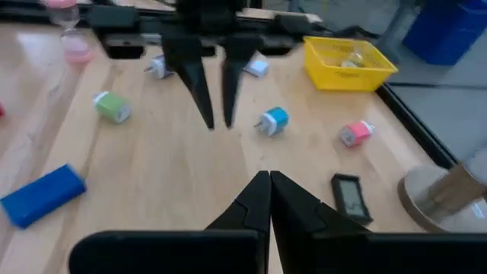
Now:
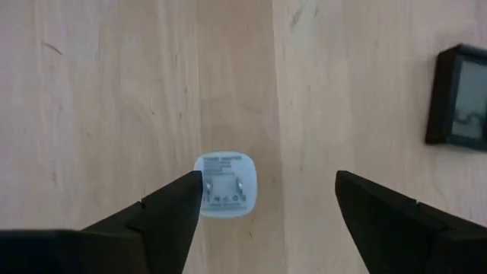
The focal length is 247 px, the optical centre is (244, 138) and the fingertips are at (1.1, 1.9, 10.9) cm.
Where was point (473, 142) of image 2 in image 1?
[360, 217]
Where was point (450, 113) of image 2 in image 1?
[342, 205]
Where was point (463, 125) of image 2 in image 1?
[351, 209]
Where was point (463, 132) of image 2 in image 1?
[353, 213]
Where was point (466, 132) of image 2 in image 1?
[355, 213]
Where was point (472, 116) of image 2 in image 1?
[354, 205]
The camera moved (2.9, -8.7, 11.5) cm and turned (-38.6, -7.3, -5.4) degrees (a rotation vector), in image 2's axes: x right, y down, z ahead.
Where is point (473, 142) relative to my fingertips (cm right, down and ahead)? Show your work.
In image 1: (360, 217)
Lens distortion: small
Without the rotation = (360, 217) rotated by (38.6, 7.3, 5.4) degrees = (402, 57)
Shift in y = 57 - 142 = -85 px
Pixels from centre = 57 - 138 = -81 px
Depth = (focal length * move down - pixels from centre * move ahead) / shift = (247 * (-8.7) - (-81) * 11.5) / (-85) = (-2148.9 - (-931.5)) / (-85) = -1217.4 / (-85) = 14.3 cm
Right of the camera ≈ 13.4 cm
Down from the camera ≈ 0.3 cm
Offset = (right, down, depth) - fingertips = (13.4, 0.3, 14.3) - (1.1, 1.9, 10.9) = (12.3, -1.6, 3.4) cm
Is that point where the fingertips would close? no
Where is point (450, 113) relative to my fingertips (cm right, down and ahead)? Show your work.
In image 1: (342, 205)
Lens distortion: small
Without the rotation = (342, 205) rotated by (38.6, 7.3, 5.4) degrees = (387, 42)
Shift in y = 42 - 113 = -71 px
Pixels from centre = 42 - 138 = -96 px
Depth = (focal length * move down - pixels from centre * move ahead) / shift = (247 * (-8.7) - (-96) * 11.5) / (-71) = (-2148.9 - (-1104)) / (-71) = -1044.9 / (-71) = 14.7 cm
Right of the camera ≈ 12.4 cm
Down from the camera ≈ -1.5 cm
Offset = (right, down, depth) - fingertips = (12.4, -1.5, 14.7) - (1.1, 1.9, 10.9) = (11.3, -3.4, 3.8) cm
Is that point where the fingertips would close? no
